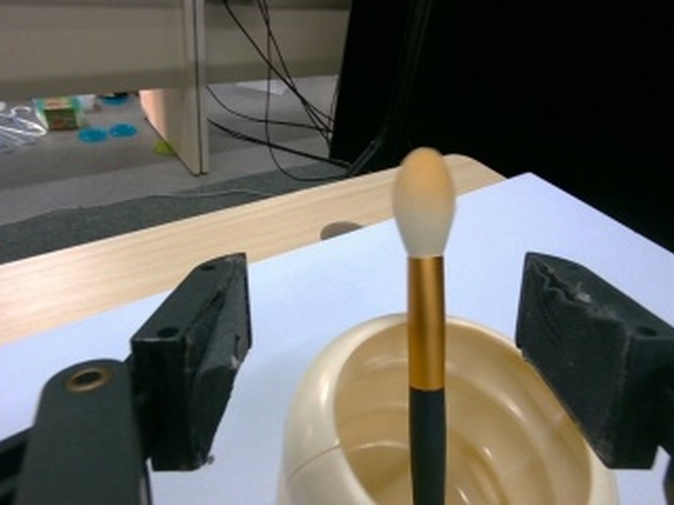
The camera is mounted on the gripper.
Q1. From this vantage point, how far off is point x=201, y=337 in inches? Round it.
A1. 3 in.

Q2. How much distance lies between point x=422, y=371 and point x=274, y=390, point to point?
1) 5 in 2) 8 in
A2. 1) 5 in

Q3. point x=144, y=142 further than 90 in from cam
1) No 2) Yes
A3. 1) No

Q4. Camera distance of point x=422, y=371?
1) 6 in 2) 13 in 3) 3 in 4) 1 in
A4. 1) 6 in

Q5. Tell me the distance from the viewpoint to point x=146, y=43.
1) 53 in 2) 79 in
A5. 1) 53 in

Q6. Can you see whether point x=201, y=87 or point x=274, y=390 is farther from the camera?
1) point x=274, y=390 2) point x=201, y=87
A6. 2) point x=201, y=87

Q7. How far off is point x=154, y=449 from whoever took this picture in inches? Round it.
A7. 3 in.

